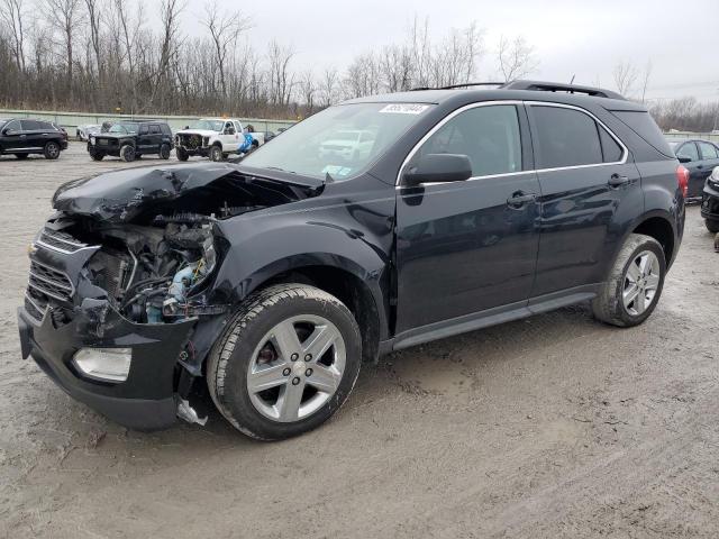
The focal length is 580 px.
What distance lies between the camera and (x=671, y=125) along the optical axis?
79.7 m

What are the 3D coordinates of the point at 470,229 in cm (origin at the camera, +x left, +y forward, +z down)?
(-69, 358, -25)

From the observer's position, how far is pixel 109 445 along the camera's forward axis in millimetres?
3039

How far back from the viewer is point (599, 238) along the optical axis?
438cm

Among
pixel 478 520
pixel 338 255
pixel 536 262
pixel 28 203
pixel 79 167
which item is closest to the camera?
pixel 478 520

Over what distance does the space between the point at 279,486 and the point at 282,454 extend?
27 centimetres

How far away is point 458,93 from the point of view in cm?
376

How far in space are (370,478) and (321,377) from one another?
60cm

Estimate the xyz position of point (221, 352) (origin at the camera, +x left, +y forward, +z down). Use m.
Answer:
(0.67, 2.82, 0.40)

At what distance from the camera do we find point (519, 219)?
12.6 ft

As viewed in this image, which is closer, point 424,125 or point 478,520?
point 478,520

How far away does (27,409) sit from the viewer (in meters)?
3.35

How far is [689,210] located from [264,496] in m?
13.5

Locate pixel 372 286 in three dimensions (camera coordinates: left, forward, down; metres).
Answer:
(-0.07, 3.23, 0.10)

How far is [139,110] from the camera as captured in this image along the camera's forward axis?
184ft

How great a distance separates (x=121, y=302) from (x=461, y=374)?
89.8 inches

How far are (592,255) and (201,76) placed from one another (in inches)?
2518

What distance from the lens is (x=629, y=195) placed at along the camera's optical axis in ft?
14.9

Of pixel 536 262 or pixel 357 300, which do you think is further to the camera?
pixel 536 262

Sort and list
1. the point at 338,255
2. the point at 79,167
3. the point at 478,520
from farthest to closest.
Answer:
the point at 79,167, the point at 338,255, the point at 478,520

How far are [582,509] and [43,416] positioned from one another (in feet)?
9.53

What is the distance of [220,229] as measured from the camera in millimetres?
2822
